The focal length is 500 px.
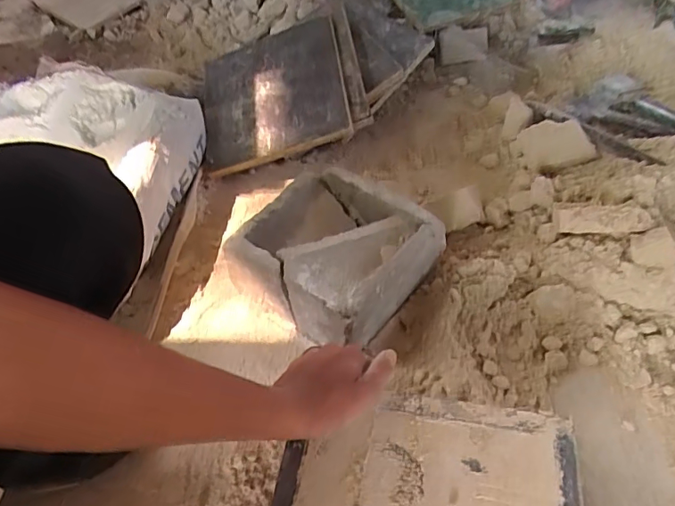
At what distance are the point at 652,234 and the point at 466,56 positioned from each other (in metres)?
0.64

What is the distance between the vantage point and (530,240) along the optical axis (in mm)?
685

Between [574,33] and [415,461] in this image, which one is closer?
[415,461]

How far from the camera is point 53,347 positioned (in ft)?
0.80

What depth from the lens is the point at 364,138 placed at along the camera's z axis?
0.81m

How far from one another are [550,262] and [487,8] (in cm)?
63.1

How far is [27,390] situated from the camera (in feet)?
0.78

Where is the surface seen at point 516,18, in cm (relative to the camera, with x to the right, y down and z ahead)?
(40.3, -52.8, 113.3)

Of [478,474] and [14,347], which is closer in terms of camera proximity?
[14,347]

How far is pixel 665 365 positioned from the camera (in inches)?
22.96

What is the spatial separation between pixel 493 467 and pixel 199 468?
31.2 centimetres

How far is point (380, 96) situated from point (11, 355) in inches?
29.62

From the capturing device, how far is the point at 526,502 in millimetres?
394

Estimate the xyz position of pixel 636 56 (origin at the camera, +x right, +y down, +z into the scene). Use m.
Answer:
(0.571, -0.376, 0.963)

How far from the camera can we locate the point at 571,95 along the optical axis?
3.093ft

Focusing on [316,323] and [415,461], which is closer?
[415,461]

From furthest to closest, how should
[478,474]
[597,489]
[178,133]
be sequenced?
1. [178,133]
2. [597,489]
3. [478,474]

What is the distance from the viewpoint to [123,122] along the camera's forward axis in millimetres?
787

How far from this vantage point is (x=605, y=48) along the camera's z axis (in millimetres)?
1019

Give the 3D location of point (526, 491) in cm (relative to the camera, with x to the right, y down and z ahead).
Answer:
(15.0, 18.9, 39.9)

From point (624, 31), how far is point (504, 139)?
0.44 m

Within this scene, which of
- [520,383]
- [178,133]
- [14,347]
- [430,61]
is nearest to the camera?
[14,347]

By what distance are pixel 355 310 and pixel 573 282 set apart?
283 mm
